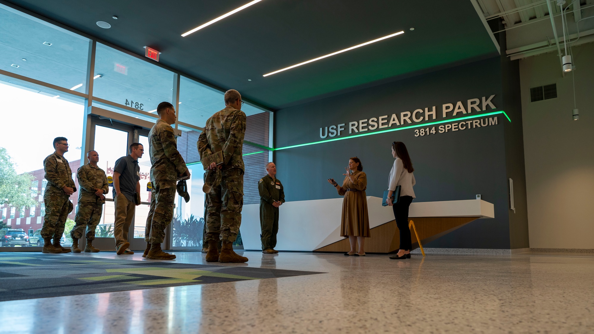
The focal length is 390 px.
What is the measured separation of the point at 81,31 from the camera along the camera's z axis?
6.59m

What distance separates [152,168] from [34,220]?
349cm

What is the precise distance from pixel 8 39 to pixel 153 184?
4.26m

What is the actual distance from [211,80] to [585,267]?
297 inches

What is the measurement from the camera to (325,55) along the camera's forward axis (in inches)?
293

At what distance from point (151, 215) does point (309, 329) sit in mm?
3548

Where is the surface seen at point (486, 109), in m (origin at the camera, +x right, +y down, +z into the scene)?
(3.63, -1.11, 7.41)

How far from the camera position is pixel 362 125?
8930 millimetres

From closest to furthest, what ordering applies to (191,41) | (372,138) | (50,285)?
(50,285) < (191,41) < (372,138)

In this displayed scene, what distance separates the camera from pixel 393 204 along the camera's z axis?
14.2ft

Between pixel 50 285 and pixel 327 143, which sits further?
pixel 327 143

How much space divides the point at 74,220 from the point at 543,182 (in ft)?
30.9

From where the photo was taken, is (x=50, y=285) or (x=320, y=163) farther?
(x=320, y=163)

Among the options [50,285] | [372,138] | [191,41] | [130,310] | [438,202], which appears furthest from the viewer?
[372,138]

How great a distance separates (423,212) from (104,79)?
19.5ft

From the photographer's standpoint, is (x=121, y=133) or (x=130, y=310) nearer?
(x=130, y=310)

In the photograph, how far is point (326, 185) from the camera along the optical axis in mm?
9164

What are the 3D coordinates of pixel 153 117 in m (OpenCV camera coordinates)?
(-2.84, -0.98, 7.64)

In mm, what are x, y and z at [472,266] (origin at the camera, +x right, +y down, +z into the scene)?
(1414, 801, 3107)

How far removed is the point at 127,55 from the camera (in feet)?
24.0

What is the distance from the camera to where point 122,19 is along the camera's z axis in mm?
6215

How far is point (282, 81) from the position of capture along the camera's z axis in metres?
8.70

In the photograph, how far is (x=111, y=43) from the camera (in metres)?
7.03
